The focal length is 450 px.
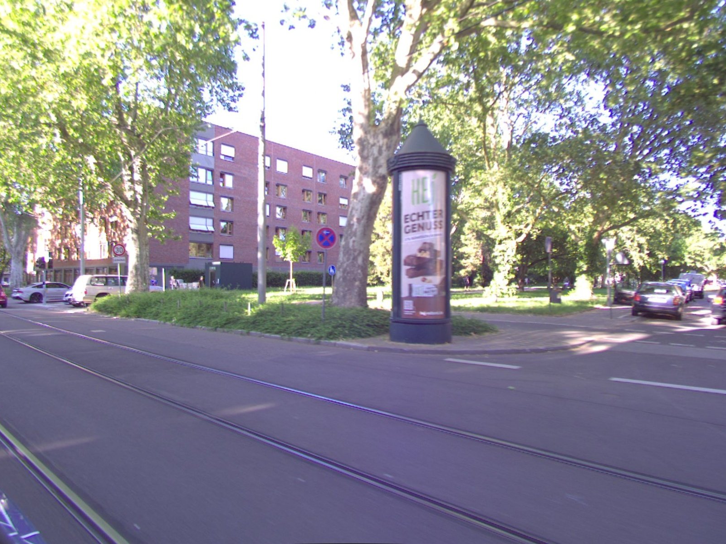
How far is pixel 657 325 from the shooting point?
15.4 metres

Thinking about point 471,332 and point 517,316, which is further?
point 517,316

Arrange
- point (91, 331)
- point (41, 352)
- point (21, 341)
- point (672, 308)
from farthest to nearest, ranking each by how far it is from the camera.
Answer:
point (672, 308)
point (91, 331)
point (21, 341)
point (41, 352)

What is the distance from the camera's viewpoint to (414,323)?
1049cm

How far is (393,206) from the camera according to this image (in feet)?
35.7

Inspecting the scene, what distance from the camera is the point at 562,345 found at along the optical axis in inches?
425

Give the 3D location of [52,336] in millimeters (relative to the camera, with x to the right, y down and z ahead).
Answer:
(-8599, 1728, 12337)

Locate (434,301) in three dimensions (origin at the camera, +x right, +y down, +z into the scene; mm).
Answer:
(1630, 650, 10458)

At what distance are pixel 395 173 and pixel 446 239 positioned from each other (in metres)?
1.94

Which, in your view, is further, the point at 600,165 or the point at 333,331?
the point at 600,165

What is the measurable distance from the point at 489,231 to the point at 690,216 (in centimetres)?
1393

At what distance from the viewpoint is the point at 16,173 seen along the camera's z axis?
23360mm

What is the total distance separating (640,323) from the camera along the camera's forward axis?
53.9 feet

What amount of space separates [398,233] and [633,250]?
72.5m

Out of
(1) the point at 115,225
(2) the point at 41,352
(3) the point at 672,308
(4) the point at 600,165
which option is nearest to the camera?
(2) the point at 41,352

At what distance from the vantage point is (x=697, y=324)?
16.7 metres

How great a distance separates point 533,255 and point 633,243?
32605 mm

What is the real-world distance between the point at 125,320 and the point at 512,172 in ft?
65.7

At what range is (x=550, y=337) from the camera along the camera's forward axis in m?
11.8

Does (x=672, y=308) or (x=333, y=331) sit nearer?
(x=333, y=331)

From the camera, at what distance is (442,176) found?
1066 cm

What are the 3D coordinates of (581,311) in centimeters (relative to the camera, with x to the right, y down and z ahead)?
(966, 169, 2019)

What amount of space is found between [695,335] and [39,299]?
121ft
